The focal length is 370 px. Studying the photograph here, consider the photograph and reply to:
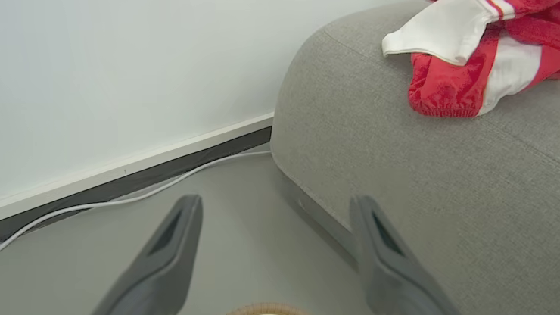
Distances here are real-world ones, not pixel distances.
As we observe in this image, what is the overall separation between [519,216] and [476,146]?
69 millimetres

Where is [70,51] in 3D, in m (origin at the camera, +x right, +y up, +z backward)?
(-0.243, 0.124, -0.422)

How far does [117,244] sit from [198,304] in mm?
149

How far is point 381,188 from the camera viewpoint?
409 millimetres

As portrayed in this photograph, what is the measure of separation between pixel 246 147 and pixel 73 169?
12.02 inches

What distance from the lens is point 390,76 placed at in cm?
39.5

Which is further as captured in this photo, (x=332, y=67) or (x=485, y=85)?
(x=332, y=67)

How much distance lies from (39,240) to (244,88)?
0.392 m

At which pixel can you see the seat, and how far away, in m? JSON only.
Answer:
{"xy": [535, 229], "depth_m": 0.305}

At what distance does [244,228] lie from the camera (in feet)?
1.866

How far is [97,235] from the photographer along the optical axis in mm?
507

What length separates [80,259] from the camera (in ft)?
1.558

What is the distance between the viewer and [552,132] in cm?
31.9

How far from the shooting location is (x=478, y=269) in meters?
0.345

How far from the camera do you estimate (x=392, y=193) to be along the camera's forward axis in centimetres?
39.9

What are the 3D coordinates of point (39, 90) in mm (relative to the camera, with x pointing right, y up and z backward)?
(-281, 79, -420)

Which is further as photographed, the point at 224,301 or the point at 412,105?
the point at 224,301
